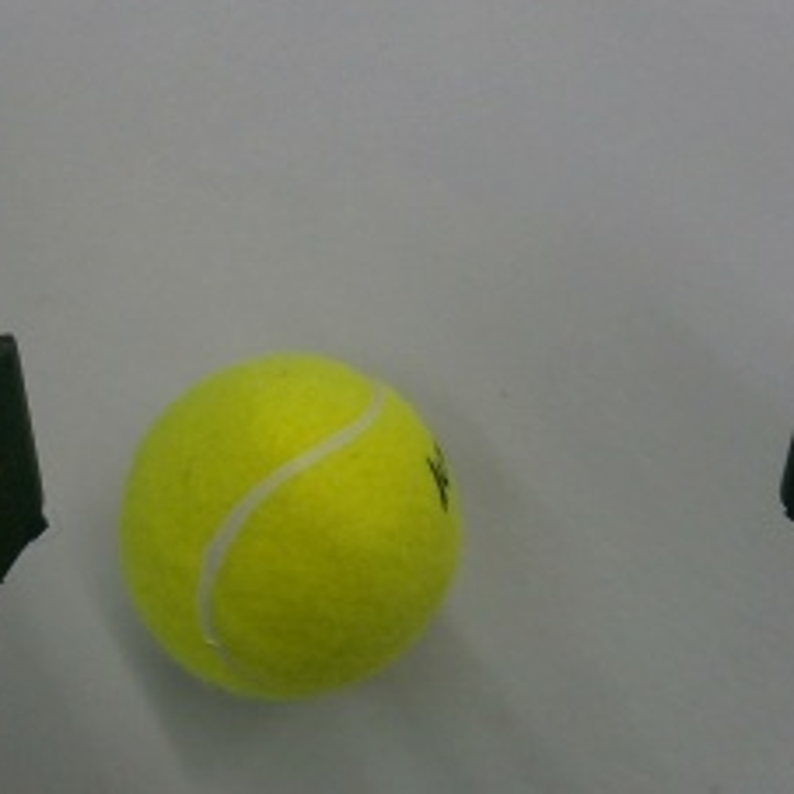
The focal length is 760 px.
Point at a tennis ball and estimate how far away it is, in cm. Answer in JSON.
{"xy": [292, 505], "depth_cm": 12.3}
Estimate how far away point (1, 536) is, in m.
0.080
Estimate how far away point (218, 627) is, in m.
0.125
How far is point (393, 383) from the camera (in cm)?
20.4
